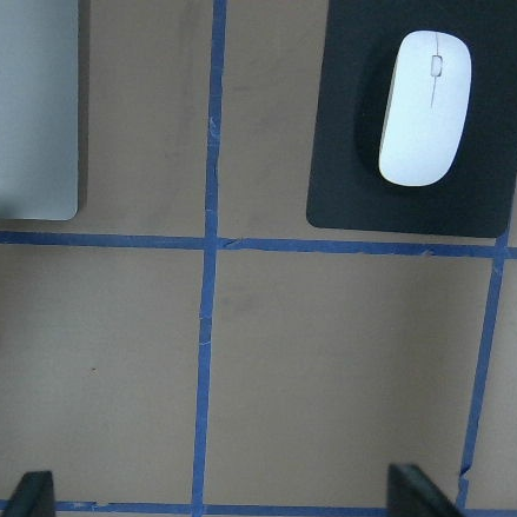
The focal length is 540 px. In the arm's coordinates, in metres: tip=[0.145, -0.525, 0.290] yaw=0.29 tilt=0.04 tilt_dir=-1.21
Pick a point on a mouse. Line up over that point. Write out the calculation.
Mouse: at (429, 91)
Going straight down, the gripper lands at: (191, 304)
Error right in the image ≈ 0.175 m
Error up in the image ≈ 0.162 m
Image right, in the arm's axes = (cos(yaw), sin(yaw)) = (cos(0.29), sin(0.29)) = (0.958, 0.286)
Image up, in the arm's axes = (-sin(yaw), cos(yaw)) = (-0.286, 0.958)
Move = error right · image right + error up · image up = 0.175 · (0.958, 0.286) + 0.162 · (-0.286, 0.958) = (0.121, 0.205) m
Target = tip + move = (0.145, -0.525) + (0.121, 0.205) = (0.266, -0.320) m
Distance to move = √(0.121² + 0.205²) = 0.238 m
Already lined up (within 0.02 m)? 0.238 ≥ 0.02, so no
